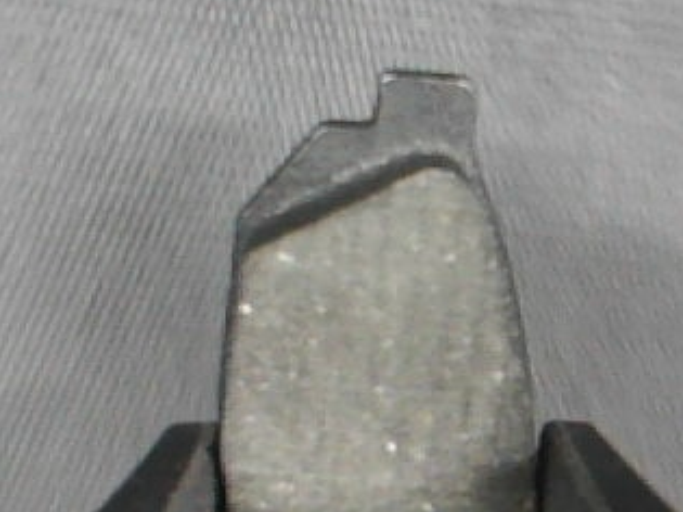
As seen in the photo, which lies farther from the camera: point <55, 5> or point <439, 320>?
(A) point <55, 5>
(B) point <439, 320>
(A)
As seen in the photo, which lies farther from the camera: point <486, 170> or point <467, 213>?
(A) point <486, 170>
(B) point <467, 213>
(A)
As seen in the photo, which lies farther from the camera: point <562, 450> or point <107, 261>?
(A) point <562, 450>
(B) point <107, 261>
(B)
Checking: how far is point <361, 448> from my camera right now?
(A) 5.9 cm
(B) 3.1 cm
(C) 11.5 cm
(C)
